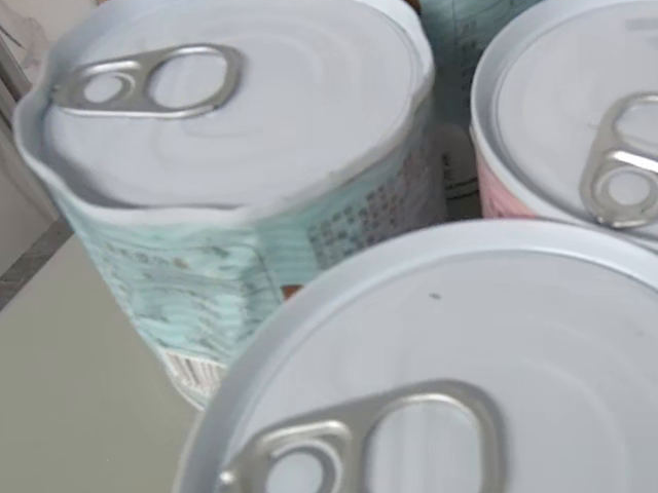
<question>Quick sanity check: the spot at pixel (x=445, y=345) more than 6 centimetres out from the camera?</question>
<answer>yes</answer>
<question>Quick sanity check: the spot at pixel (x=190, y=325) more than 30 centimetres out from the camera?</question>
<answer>no</answer>
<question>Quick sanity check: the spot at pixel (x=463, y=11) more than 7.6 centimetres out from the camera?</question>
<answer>yes</answer>
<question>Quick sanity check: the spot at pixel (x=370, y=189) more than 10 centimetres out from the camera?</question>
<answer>yes</answer>
